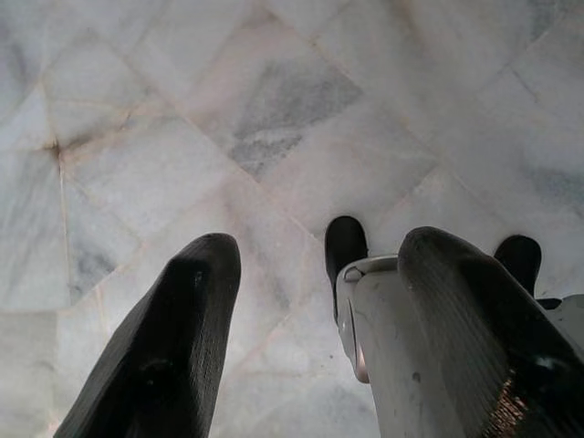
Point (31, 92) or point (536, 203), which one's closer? point (536, 203)
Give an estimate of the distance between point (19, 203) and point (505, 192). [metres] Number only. 0.917
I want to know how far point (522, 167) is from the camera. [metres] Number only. 0.640
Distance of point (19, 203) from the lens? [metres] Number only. 0.732
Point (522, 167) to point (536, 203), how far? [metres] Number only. 0.066
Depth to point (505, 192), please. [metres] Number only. 0.642
